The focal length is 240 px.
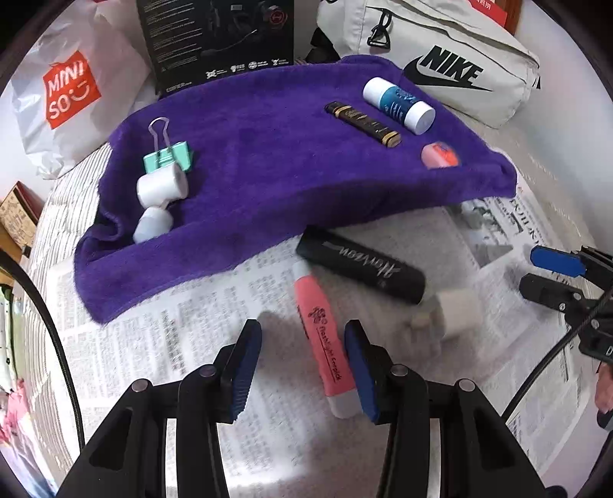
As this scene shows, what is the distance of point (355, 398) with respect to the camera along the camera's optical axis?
99 mm

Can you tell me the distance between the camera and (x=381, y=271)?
128 mm

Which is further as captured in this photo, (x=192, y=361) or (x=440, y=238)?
(x=440, y=238)

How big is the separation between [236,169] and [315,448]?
0.632 feet

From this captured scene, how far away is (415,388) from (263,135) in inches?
8.29

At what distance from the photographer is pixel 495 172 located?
5.47 inches

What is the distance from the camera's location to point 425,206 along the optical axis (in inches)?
6.12

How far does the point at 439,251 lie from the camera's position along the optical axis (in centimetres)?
14.7

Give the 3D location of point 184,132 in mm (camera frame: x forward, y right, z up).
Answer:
(193, -122, 139)

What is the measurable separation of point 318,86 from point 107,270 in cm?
27.8

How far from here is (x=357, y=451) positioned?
0.094 m

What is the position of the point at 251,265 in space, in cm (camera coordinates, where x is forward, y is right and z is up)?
(14.1, -3.1, 0.1)

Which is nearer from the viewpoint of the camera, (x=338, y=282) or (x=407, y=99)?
(x=338, y=282)

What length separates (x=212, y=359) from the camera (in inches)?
4.67

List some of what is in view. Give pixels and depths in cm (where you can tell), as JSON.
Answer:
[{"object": "Miniso bag", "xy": [69, 100]}, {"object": "pink highlighter", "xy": [322, 337], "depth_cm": 11.0}, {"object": "purple towel", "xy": [249, 161], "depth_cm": 17.0}, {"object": "dark gold-trimmed tube", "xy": [362, 123], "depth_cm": 18.2}, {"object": "teal binder clip", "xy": [169, 157], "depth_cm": 15.6}, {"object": "black box", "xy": [218, 38]}]

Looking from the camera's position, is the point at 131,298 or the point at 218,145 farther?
the point at 218,145

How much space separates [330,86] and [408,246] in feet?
0.714

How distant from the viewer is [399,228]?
0.502ft
